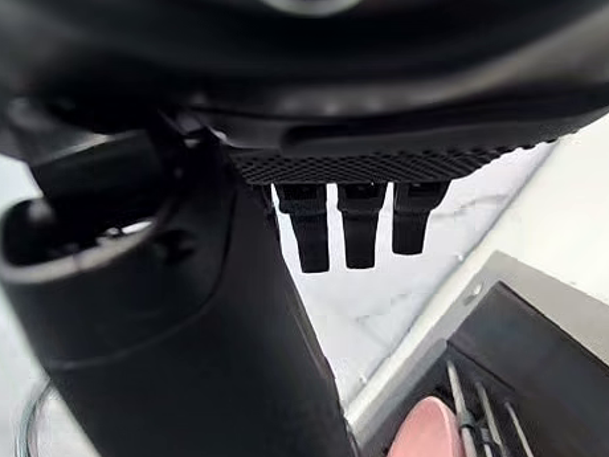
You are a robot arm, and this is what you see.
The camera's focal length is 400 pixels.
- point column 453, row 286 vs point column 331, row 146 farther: Point column 453, row 286.
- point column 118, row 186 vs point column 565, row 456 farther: Point column 565, row 456.
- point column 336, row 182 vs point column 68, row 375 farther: Point column 336, row 182.
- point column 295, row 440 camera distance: 8 centimetres.
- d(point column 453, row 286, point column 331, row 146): 48 centimetres.
